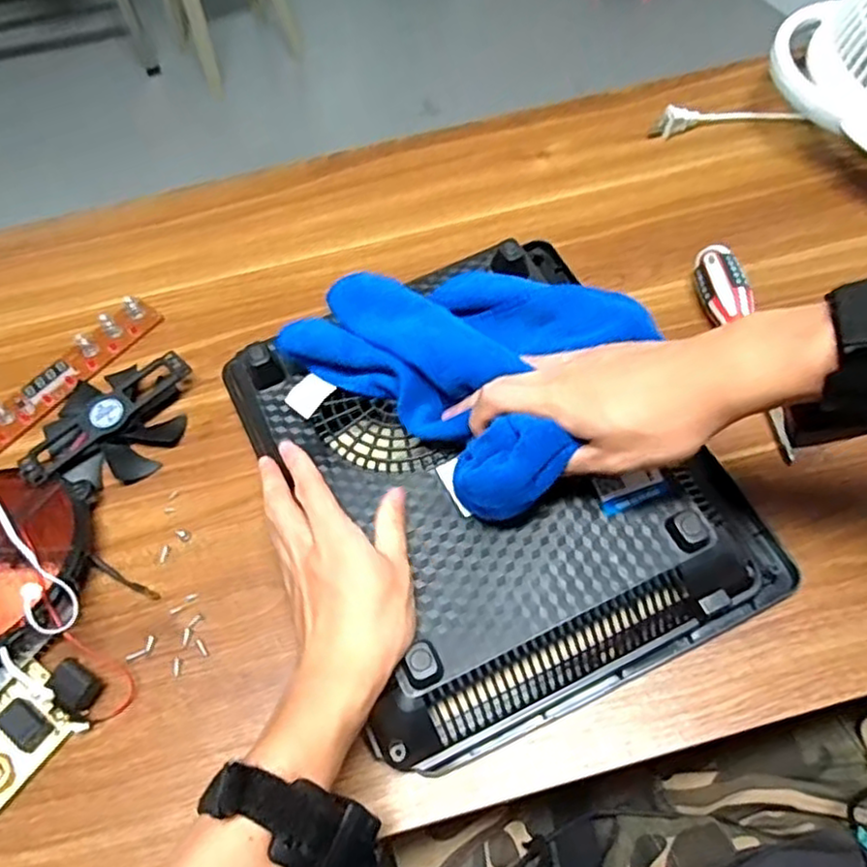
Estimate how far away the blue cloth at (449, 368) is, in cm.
46.3
